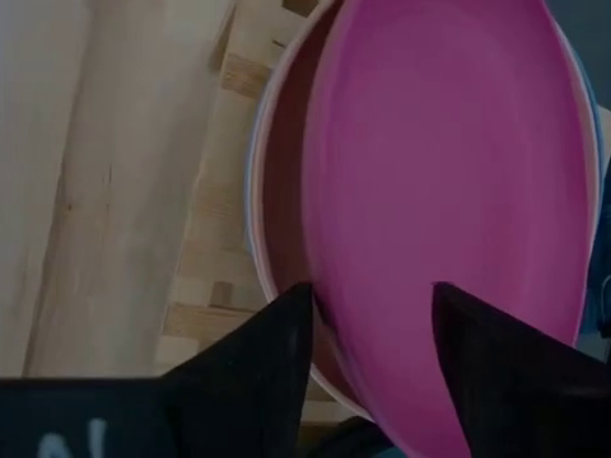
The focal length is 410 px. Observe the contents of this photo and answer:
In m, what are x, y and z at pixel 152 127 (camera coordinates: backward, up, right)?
(-0.327, 0.077, -0.117)

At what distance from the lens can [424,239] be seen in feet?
0.602

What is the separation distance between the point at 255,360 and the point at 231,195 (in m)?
0.127

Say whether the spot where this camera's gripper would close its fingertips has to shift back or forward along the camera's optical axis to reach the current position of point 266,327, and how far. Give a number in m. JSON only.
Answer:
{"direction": "back", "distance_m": 0.030}

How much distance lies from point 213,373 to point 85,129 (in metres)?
0.305

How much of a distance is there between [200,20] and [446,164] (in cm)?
24.3

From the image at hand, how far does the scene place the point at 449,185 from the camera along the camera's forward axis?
0.189 metres

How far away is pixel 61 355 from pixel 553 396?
1.166 ft

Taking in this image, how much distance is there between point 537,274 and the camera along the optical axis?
0.684 ft

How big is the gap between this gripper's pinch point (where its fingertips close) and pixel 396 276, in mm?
69

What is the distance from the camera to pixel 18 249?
12.13 inches

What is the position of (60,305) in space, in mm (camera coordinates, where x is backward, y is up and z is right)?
(-321, -57, -182)

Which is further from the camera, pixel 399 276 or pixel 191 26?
pixel 191 26

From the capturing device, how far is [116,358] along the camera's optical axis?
0.338m

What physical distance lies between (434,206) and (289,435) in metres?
0.133

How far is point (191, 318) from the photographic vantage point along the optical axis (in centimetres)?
18.6

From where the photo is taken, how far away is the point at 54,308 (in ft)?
1.050

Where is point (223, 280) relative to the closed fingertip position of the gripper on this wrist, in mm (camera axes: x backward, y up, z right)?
(-80, -3, -56)

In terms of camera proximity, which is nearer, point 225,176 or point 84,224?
point 225,176

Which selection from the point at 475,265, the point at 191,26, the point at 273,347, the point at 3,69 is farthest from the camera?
the point at 191,26

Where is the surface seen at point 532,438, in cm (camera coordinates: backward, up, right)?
(-5.9, -3.2, 3.5)

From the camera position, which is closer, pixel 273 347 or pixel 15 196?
pixel 273 347

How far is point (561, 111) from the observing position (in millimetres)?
200

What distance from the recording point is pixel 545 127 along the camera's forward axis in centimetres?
20.3

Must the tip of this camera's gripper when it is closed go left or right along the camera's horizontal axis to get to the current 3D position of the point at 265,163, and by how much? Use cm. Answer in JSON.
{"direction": "left", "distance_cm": 3.4}

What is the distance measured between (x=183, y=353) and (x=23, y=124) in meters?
0.221

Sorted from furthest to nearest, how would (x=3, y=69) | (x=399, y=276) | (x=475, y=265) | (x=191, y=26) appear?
(x=191, y=26), (x=3, y=69), (x=475, y=265), (x=399, y=276)
